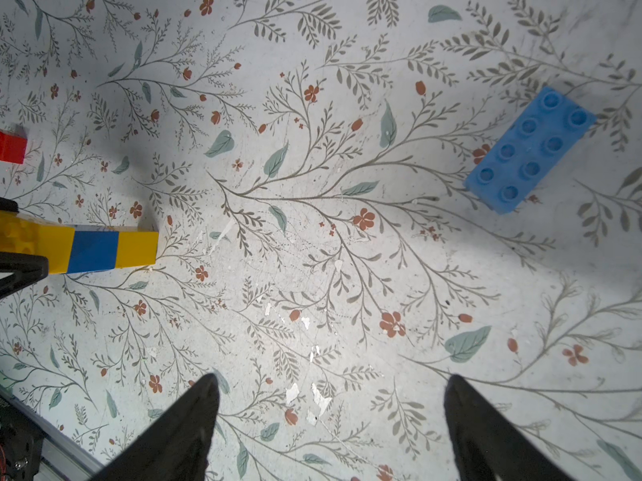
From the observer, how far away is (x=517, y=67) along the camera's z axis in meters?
0.168

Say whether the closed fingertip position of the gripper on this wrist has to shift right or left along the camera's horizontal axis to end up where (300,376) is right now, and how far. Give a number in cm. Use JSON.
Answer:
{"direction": "left", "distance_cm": 2.2}

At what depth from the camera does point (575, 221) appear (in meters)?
0.159

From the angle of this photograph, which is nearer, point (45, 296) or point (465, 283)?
point (465, 283)

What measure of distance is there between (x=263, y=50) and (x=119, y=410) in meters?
0.373

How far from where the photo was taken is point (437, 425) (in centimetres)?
18.9

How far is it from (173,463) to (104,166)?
0.337m

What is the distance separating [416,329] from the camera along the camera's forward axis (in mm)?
194

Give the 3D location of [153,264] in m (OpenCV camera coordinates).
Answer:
(-0.170, 0.023, 0.285)

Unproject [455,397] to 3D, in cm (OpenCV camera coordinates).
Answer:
(4.4, 4.8, 8.7)

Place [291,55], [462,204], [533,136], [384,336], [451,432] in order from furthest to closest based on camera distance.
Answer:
[291,55], [384,336], [462,204], [533,136], [451,432]

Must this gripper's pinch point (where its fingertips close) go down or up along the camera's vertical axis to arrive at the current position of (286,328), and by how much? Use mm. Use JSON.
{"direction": "down", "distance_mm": 21}

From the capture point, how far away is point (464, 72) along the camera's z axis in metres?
0.179

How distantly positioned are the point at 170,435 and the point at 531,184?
0.642ft

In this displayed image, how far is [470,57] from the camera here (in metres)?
0.178

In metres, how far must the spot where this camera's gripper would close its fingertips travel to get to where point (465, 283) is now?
0.129

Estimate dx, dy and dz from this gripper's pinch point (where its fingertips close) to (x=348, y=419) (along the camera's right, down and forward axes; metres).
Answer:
(0.016, 0.082, 0.117)

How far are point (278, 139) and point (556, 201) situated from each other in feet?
0.674

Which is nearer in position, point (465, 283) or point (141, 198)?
point (465, 283)

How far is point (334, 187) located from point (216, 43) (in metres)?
0.174

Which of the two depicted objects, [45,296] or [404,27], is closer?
[404,27]

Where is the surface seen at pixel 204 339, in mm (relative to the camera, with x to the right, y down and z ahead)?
(-109, 87, 263)

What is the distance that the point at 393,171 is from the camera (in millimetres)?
198

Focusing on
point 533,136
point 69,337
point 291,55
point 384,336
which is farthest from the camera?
point 69,337

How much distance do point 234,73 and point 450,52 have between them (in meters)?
0.182

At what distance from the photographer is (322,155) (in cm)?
21.8

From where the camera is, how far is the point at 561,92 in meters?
0.160
